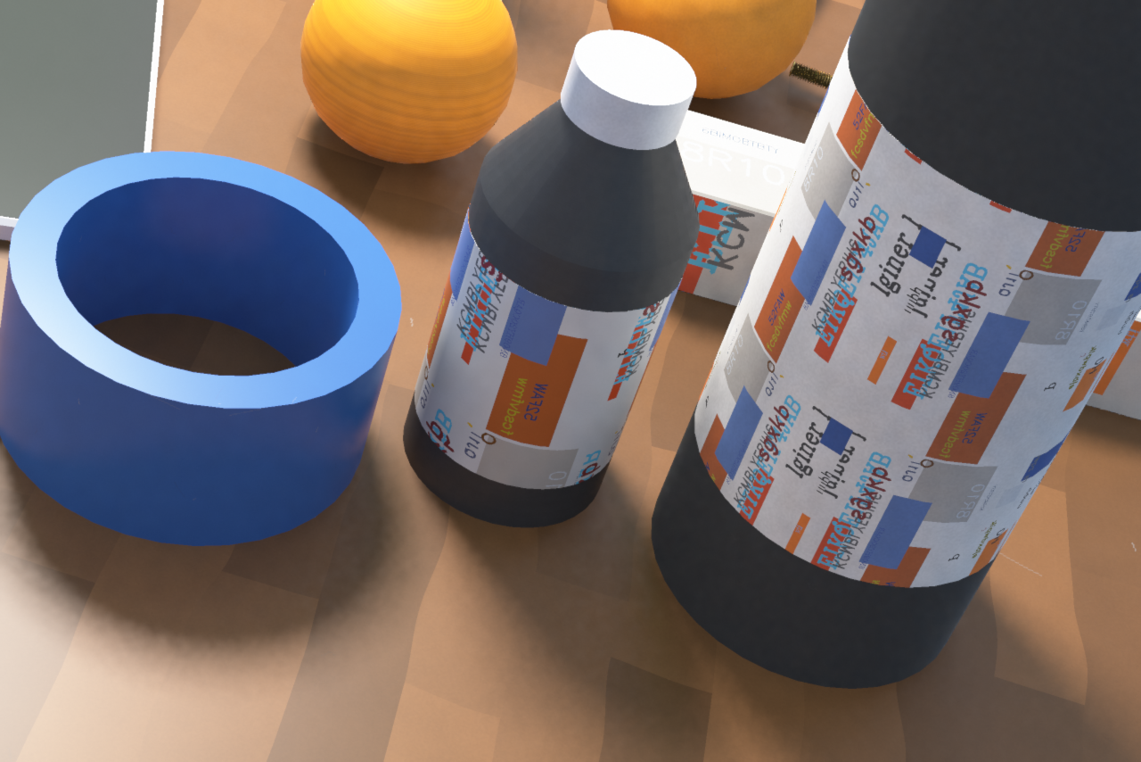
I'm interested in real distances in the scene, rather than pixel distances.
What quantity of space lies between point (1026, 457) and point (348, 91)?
0.789 ft

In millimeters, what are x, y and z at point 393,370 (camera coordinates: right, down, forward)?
(-50, -3, 595)

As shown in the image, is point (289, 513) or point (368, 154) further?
point (368, 154)

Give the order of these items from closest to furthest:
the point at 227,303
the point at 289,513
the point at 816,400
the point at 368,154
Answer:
the point at 816,400
the point at 289,513
the point at 227,303
the point at 368,154

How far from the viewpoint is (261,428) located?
505 millimetres

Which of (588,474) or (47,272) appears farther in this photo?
(588,474)

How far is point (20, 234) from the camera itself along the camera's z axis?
1.715ft

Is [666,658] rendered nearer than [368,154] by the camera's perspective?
Yes

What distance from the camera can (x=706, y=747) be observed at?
0.524m

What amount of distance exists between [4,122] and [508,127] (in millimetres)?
166

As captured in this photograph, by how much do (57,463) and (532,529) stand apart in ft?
0.412

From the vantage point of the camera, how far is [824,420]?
499mm

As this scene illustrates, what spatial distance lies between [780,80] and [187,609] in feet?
1.139

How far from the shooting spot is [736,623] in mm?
545

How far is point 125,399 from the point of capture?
0.496 metres

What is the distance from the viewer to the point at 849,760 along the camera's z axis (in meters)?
0.533

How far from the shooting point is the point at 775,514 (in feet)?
1.709

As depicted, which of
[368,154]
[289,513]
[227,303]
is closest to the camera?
[289,513]

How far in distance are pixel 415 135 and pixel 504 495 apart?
13.7 cm

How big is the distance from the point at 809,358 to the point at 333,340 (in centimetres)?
13.8

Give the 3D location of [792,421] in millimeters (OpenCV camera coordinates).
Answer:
(53, 10, 506)

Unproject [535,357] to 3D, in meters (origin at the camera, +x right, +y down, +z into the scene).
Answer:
(-0.009, -0.006, 0.523)

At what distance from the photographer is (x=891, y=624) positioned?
0.536m
